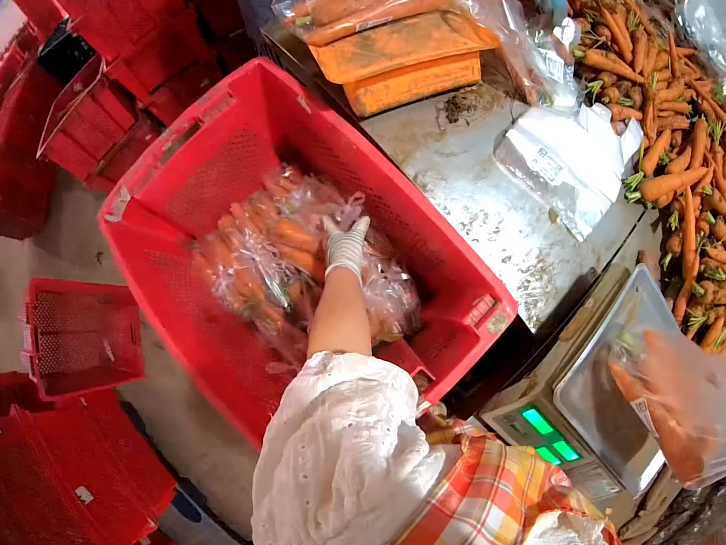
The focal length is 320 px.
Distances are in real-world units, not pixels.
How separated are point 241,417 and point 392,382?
0.830ft

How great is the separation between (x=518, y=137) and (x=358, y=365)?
0.42 metres

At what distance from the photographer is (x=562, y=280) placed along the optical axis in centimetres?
44.2

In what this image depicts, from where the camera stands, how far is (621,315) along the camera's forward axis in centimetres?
32.3

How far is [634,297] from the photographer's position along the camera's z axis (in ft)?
1.07

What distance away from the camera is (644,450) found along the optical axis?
0.30 m

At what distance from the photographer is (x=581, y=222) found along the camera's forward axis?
440mm

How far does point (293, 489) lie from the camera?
0.15m

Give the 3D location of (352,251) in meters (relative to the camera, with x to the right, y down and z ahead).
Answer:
(-0.017, -0.033, 0.510)

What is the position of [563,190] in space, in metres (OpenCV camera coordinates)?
(0.318, -0.136, 0.427)

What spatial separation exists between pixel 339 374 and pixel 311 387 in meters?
0.03

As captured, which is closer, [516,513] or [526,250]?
[516,513]

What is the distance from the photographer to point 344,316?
0.38 m

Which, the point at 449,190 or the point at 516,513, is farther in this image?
the point at 449,190

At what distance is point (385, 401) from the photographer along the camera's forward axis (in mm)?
239

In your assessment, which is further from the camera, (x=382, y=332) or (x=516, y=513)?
(x=382, y=332)

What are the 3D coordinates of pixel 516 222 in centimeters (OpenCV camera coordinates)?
(23.8, -7.9, 45.1)

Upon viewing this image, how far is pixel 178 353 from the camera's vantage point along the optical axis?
0.40 m

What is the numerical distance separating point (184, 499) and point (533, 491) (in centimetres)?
144.9

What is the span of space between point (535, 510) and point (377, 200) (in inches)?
19.66

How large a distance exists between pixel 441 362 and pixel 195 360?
380mm
